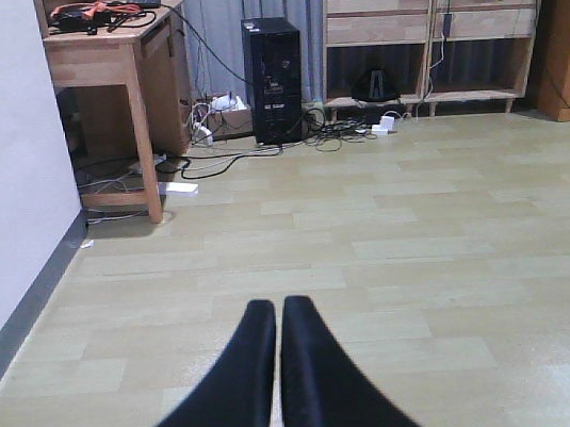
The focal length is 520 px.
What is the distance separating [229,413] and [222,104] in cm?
296.8

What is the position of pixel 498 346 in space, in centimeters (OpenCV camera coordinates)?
(56.2, 35.1, 141.7)

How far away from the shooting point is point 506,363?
1.363 meters

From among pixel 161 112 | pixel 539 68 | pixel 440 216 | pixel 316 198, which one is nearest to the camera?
pixel 440 216

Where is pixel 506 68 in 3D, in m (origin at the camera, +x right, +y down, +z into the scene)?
(1.366, -0.895, 3.271)

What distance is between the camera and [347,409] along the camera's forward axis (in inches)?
2.95

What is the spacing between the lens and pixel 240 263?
181.4 centimetres

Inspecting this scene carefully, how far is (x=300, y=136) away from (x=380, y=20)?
30.15 inches

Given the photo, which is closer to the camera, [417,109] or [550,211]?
[550,211]

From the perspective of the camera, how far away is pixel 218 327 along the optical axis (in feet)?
4.992

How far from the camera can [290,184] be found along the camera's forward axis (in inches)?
93.45

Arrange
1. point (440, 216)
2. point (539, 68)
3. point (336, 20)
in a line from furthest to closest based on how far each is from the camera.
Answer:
point (539, 68) > point (336, 20) > point (440, 216)

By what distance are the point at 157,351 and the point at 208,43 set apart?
229.2 cm

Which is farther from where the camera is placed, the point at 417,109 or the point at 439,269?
the point at 417,109

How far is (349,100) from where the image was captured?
10.216ft

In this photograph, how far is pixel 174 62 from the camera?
256.6 centimetres

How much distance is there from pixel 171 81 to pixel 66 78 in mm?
801

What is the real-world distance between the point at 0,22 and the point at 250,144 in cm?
154.1

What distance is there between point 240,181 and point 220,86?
3.801 feet

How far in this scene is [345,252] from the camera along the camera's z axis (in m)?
1.853

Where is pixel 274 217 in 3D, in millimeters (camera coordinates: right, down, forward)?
(-41, 18, 2103)

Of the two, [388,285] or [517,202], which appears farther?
[517,202]

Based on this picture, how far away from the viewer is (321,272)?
174.8cm
